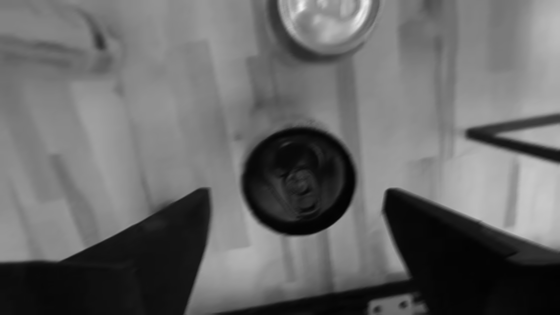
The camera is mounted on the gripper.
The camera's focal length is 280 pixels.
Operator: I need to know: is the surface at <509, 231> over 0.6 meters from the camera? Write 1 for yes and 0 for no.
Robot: 0
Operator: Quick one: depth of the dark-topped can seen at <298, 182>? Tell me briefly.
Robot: Looks like 0.134 meters.
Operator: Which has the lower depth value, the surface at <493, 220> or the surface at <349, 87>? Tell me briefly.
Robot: The surface at <349, 87> is nearer the lens.
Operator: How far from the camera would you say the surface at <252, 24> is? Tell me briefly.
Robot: About 0.256 meters.
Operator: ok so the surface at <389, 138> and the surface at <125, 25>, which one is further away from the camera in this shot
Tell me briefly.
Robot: The surface at <389, 138> is farther.
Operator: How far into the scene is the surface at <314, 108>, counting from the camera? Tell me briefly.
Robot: I'd say 0.280 meters.
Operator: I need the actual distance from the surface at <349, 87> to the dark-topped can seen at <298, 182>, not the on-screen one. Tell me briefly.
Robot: approx 0.173 meters
